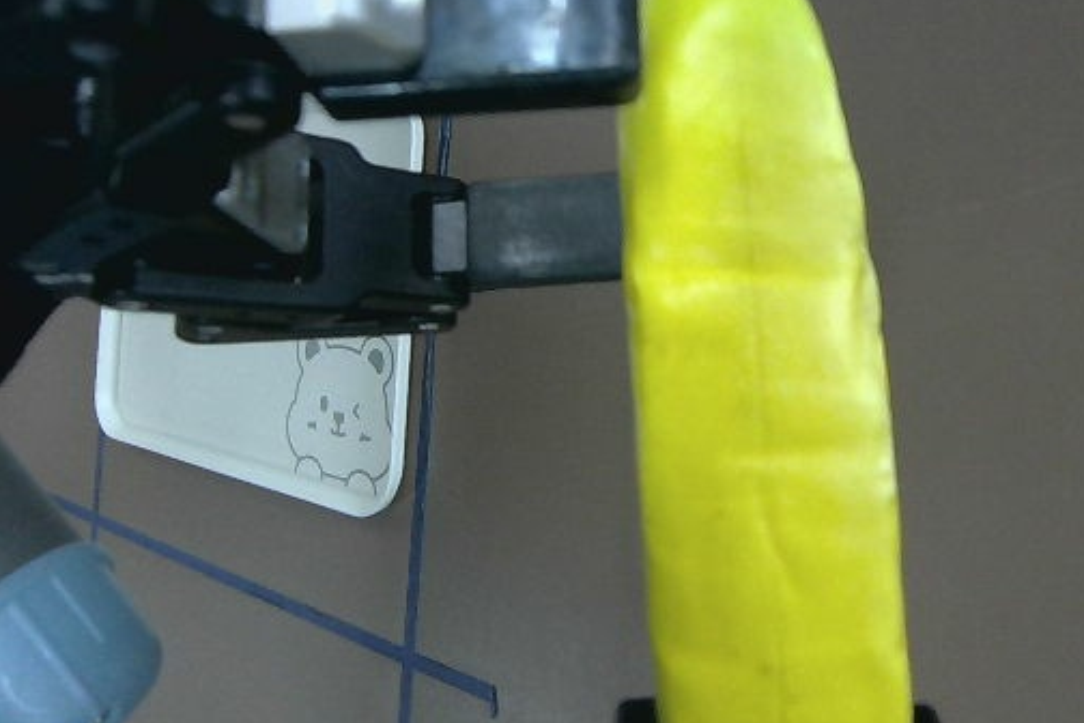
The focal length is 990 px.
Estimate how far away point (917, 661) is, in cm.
41.3
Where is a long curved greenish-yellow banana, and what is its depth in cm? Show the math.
Location: (758, 351)
Edge pixels: (631, 335), (877, 317)
Size in the image = sqrt((877 - 631)^2 + (335 - 317)^2) = 247 px
Real size: about 3.1 cm
Depth = focal length * real size / size in the image = 990 * 3.1 / 247 = 12.4 cm
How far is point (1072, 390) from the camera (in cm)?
38.4
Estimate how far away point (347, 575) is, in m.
0.63
